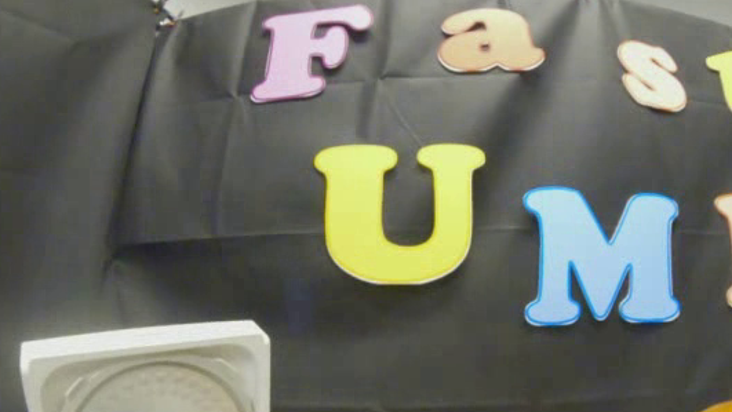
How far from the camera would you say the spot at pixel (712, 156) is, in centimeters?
82.5 centimeters
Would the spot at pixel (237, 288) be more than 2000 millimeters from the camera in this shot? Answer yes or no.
no
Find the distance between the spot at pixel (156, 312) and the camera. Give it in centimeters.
94.2 centimeters
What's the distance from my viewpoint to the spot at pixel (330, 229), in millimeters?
935 millimeters
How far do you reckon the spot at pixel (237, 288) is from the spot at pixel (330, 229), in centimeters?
25.4 centimeters
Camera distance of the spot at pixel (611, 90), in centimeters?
91.8 centimeters
